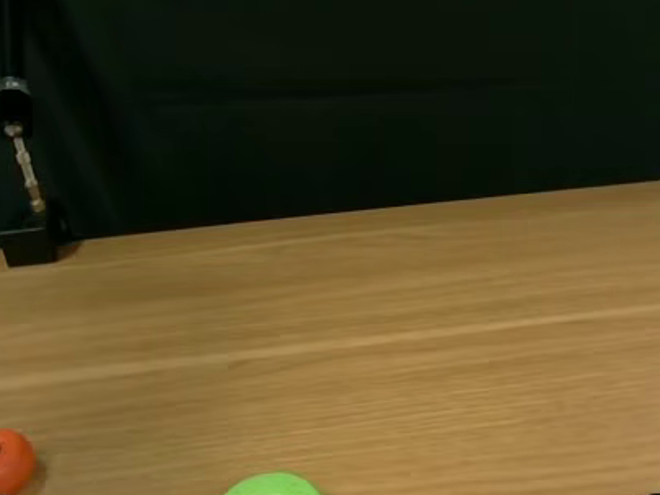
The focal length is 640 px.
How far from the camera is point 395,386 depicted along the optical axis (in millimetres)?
373

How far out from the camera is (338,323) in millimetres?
443

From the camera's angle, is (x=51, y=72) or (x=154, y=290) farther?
(x=51, y=72)

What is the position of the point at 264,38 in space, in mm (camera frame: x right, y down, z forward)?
(-68, -217, 676)

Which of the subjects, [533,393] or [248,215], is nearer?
[533,393]

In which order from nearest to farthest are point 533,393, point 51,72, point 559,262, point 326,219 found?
point 533,393 → point 559,262 → point 326,219 → point 51,72

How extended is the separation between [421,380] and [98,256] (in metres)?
0.342

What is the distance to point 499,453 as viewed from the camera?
0.316 m

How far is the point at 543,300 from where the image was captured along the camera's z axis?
0.451 m

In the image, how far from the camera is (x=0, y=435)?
32.5 centimetres

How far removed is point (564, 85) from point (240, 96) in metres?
0.353

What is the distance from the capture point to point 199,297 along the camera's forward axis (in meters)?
0.491

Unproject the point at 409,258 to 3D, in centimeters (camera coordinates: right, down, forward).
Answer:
(6.6, 0.9, 52.9)

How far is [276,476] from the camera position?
28.5 cm

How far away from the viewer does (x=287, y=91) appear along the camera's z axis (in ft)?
2.290

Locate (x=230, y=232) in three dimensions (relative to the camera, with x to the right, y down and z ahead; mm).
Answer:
(-94, -14, 604)

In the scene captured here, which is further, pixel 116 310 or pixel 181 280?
pixel 181 280

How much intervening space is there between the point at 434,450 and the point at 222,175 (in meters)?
0.485

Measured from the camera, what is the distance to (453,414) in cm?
34.5

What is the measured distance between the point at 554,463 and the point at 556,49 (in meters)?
0.515

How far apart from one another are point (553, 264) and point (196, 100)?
41.5 centimetres

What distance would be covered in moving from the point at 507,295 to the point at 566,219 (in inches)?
6.11

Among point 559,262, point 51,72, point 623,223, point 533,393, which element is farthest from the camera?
point 51,72
